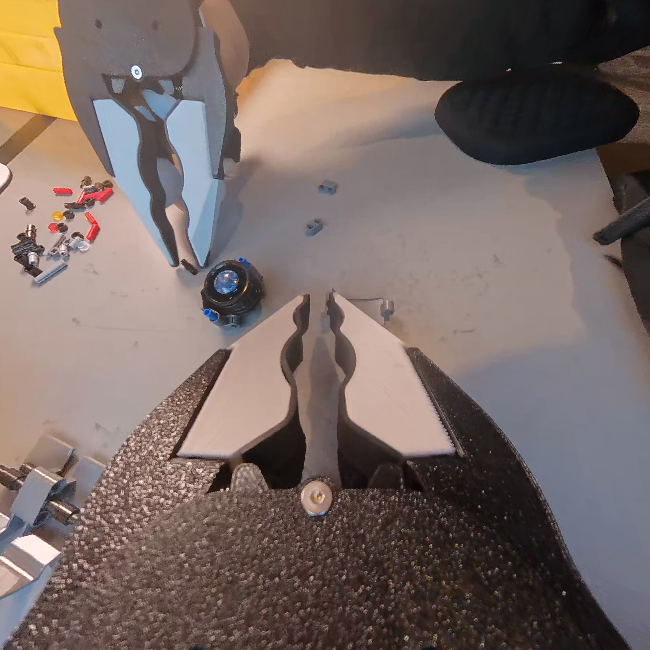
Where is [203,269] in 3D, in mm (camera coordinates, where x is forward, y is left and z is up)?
(217, 96, 44)

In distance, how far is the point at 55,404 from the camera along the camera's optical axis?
0.565 ft

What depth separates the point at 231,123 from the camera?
0.172m

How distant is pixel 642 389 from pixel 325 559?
227mm

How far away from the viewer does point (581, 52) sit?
0.255m

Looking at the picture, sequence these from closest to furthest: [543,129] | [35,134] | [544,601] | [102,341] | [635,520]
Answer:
[544,601] < [635,520] < [102,341] < [543,129] < [35,134]

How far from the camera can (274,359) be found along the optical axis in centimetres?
9.2

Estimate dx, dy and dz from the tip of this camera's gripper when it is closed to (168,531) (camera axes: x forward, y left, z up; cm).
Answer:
(-10.5, 2.7, -5.0)

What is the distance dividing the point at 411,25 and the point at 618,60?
11.59 inches

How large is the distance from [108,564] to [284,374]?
0.052 meters

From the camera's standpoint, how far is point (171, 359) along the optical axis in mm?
184

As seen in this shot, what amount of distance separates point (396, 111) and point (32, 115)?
42.9 cm

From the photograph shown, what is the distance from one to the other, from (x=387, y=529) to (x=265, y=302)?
0.172 meters

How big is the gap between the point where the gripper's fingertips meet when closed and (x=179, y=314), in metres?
0.116

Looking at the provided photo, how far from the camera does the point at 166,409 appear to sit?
74 millimetres

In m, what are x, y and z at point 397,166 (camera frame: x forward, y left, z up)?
(0.265, -0.071, 0.155)

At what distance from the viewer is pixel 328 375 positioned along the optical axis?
176 millimetres

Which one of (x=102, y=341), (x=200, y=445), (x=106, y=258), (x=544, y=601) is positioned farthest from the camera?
(x=106, y=258)

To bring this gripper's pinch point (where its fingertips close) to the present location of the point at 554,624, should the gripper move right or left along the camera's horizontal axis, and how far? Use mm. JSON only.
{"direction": "right", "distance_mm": 32}

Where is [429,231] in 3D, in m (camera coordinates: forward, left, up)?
(0.227, -0.087, 0.078)

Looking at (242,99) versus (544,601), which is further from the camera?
(242,99)

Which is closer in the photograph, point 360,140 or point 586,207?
point 586,207

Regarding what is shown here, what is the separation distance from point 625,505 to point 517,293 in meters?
0.130

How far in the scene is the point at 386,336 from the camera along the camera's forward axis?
0.103 metres

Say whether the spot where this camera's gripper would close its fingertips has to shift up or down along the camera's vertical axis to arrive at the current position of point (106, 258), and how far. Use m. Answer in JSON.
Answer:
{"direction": "up", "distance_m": 0.040}

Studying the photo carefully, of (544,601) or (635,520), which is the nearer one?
(544,601)

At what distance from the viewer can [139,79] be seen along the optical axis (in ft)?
0.518
